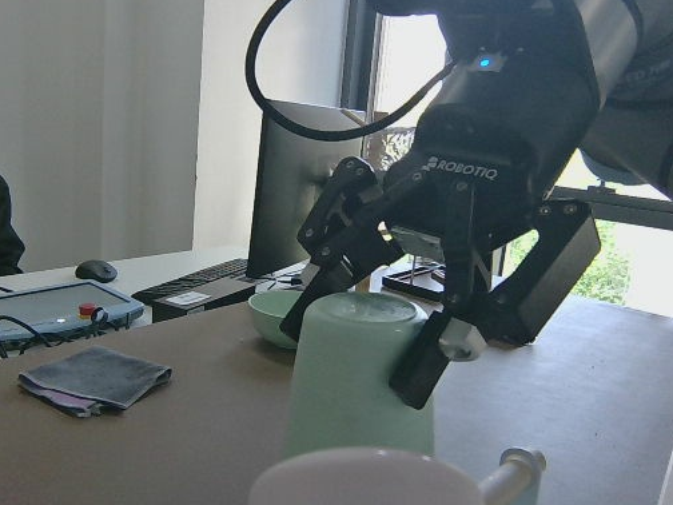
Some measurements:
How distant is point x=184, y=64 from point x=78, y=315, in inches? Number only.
63.6
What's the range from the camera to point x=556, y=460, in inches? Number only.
25.3
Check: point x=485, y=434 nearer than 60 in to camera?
yes
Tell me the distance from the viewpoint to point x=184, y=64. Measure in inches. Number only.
97.9
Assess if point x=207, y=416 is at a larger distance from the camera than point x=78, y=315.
no
